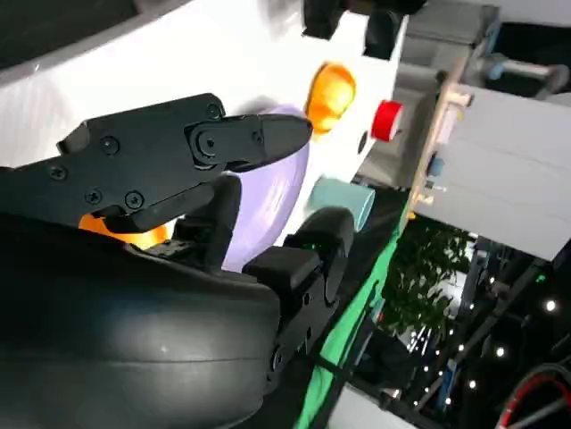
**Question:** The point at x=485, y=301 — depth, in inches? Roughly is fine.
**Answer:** The point at x=485, y=301 sits about 184 inches away.

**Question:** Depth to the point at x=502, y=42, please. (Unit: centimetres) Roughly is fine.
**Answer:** Roughly 243 centimetres.

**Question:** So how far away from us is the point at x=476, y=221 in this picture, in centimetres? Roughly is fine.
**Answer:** That's 254 centimetres.

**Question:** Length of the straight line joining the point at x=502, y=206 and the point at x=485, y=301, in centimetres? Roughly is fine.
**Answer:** The distance is about 285 centimetres.

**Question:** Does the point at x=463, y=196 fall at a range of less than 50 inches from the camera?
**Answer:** nope

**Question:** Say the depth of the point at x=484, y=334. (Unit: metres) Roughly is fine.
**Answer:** Estimated at 4.67 metres.

